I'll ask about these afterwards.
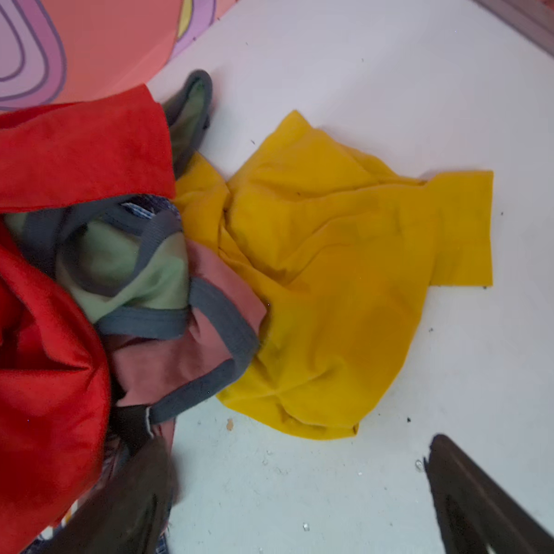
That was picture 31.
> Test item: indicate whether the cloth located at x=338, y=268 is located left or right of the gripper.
Right, as far as I can tell.
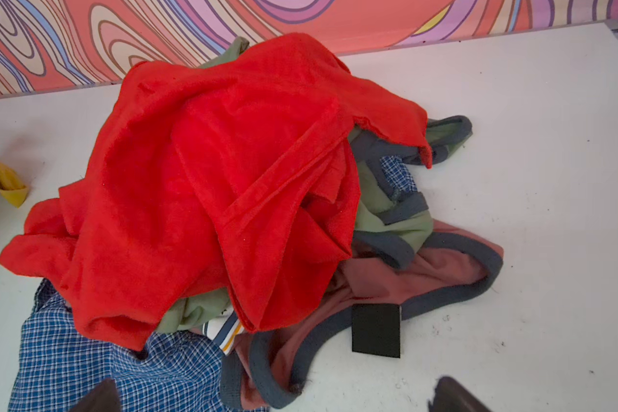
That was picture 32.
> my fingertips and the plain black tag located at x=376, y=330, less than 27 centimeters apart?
yes
